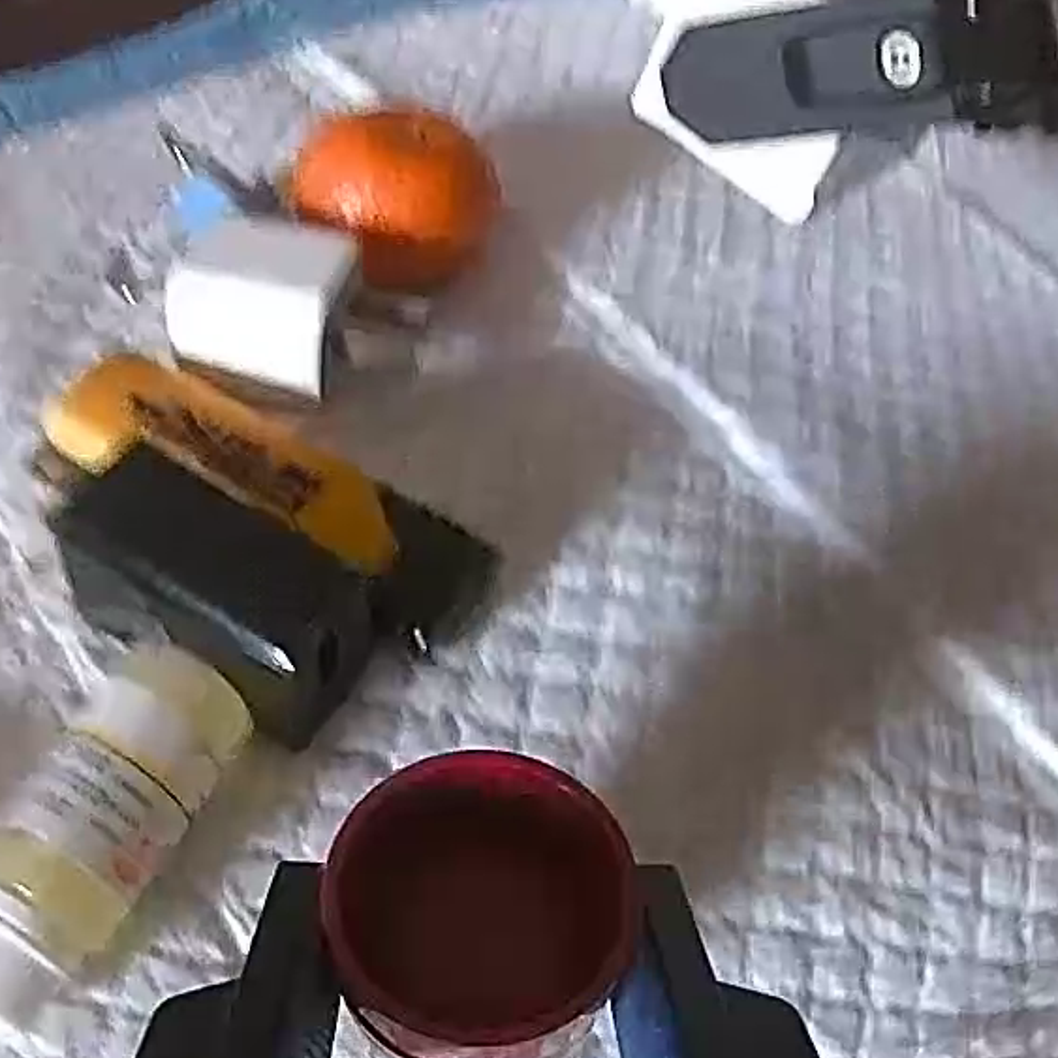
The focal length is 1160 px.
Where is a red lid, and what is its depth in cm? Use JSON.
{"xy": [478, 899], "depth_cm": 11.0}
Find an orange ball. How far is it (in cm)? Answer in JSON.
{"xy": [393, 179], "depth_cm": 20.7}
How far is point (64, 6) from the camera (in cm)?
29.5
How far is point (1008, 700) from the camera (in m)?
0.185
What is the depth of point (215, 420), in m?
0.187
